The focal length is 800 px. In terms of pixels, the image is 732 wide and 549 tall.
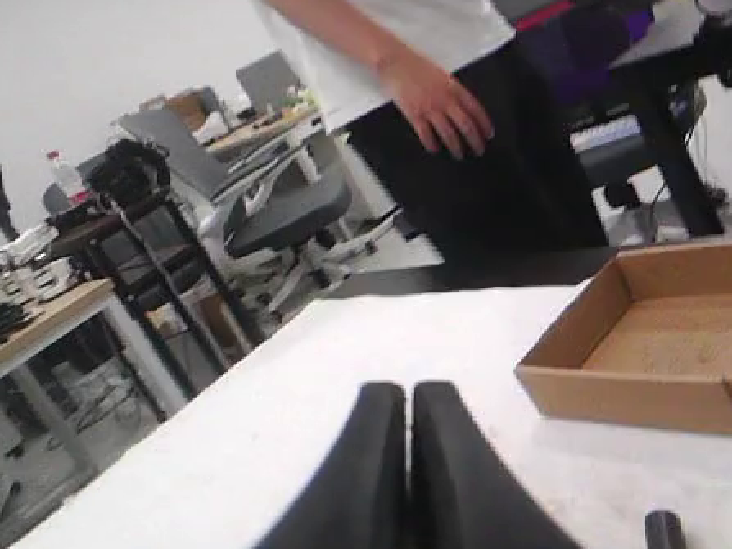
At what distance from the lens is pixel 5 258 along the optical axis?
2.173 m

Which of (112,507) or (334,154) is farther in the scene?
(334,154)

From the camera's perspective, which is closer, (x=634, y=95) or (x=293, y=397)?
(x=293, y=397)

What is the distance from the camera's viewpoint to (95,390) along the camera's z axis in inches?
144.17

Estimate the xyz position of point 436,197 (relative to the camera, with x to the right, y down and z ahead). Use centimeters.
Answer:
(9.6, -10.5, 108.4)

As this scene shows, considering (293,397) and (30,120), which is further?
(30,120)

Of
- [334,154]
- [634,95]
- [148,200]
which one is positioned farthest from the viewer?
[334,154]

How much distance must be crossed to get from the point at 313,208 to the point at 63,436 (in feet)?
4.485

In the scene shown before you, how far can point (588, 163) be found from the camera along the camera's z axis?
1969 mm

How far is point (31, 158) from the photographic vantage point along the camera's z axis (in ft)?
15.668

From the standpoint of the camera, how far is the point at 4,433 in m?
3.587

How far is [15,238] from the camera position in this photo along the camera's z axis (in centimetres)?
229.2

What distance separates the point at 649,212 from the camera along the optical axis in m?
2.169

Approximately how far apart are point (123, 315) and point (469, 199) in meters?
1.299

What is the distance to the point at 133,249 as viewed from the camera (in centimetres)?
245.7

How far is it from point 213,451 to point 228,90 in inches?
191.35

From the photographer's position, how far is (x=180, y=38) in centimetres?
522.6

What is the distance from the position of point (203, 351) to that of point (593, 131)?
4.852 feet

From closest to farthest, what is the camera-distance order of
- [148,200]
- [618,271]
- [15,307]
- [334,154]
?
1. [618,271]
2. [15,307]
3. [148,200]
4. [334,154]

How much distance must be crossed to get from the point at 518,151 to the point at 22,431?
3210 mm

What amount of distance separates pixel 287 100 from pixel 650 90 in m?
3.232

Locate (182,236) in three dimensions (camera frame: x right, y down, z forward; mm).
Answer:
(-584, -122, 2591)

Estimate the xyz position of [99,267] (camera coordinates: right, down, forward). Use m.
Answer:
(-0.734, -0.021, 2.263)
